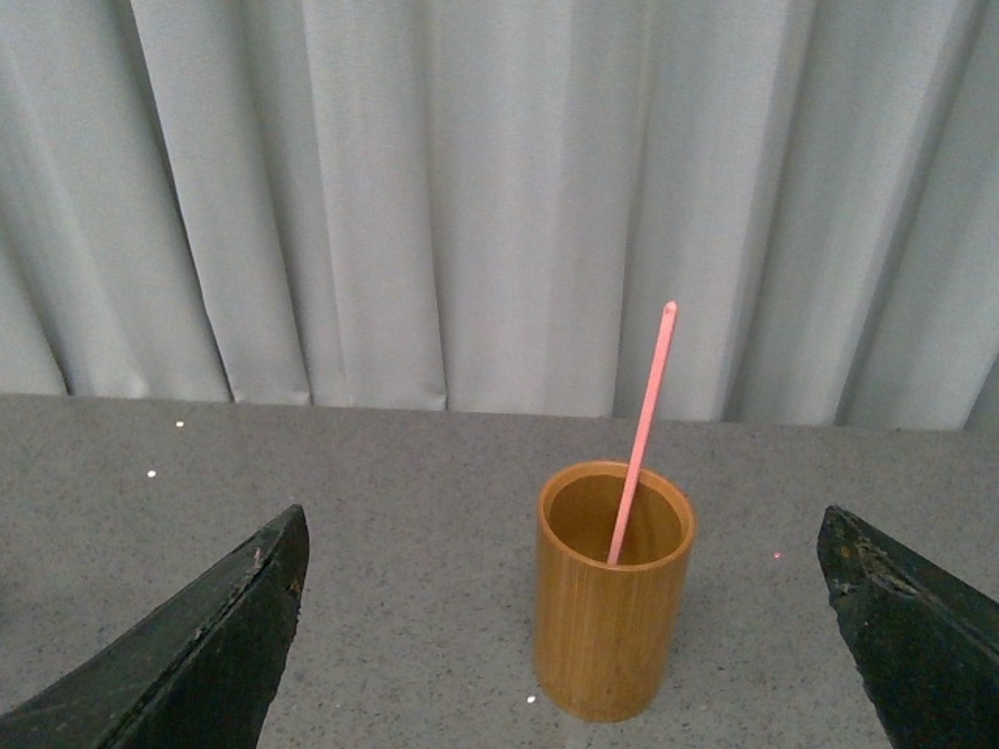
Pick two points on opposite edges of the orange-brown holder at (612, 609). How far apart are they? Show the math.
Real span ≈ 7.5 cm
Edges: (537, 589), (680, 593)
Span in the image = √((680 - 537)² + (593 - 589)²) = 143 px
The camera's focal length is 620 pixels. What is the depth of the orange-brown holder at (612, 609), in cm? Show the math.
Depth = focal length × real span / span in the image = 620 × 7.5 / 143 = 32.5 cm
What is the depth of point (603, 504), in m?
0.366
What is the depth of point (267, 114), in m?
0.528
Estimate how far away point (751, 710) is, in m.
0.366
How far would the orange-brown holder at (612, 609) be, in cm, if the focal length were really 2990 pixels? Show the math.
Depth = focal length × real span / span in the image = 2990 × 7.5 / 143 = 156.8 cm
